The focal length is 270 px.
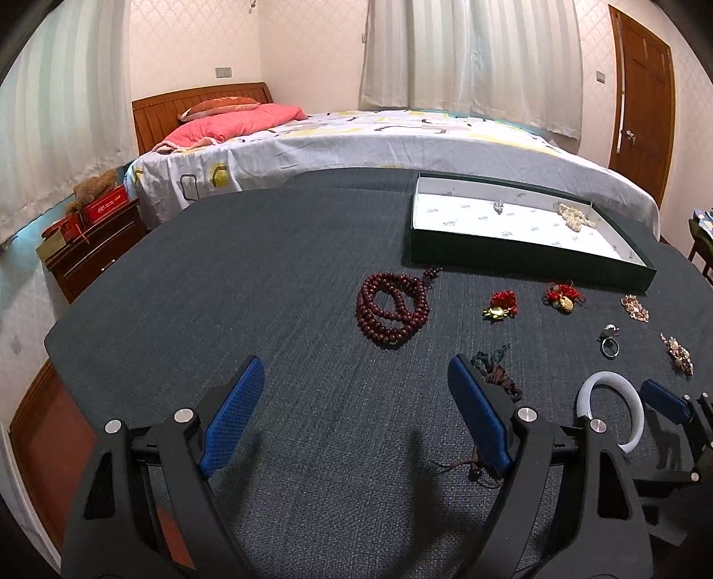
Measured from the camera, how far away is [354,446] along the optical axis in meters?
0.132

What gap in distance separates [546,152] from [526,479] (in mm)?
741

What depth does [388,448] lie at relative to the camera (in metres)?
0.130

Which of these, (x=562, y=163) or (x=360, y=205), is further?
(x=562, y=163)

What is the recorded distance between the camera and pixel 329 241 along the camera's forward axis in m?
0.307

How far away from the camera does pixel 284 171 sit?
704 mm

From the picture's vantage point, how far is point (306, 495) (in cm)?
10.9

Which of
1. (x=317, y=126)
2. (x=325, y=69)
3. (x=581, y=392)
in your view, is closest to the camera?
(x=581, y=392)

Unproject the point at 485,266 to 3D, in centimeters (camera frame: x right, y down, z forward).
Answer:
(12.8, -2.1, 25.0)

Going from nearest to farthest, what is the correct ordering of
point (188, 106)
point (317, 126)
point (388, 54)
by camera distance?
point (317, 126)
point (188, 106)
point (388, 54)

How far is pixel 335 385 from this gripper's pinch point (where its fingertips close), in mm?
45

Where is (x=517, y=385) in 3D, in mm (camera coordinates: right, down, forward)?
(106, 64, 151)

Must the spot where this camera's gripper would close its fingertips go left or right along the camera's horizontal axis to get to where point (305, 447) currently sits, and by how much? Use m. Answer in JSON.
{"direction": "left", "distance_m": 0.028}

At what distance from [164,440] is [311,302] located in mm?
177

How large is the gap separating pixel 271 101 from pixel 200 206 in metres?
2.027

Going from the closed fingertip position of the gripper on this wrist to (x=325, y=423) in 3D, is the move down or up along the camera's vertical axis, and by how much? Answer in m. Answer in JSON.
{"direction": "down", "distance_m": 0.043}

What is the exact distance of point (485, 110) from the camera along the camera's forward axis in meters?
1.462

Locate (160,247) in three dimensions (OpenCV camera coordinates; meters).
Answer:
(-0.307, -0.063, 0.346)

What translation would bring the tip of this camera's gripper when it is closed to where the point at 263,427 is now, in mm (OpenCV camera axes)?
(-55, 48, 11)

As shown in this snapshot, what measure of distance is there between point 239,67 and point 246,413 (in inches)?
93.92

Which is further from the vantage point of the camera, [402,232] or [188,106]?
[188,106]

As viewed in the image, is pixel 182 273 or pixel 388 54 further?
pixel 388 54

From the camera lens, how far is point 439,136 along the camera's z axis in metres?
0.575

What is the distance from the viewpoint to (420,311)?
0.649ft

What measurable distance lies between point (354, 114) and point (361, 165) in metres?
1.235

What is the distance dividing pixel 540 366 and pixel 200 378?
244 mm

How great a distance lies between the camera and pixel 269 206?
413mm
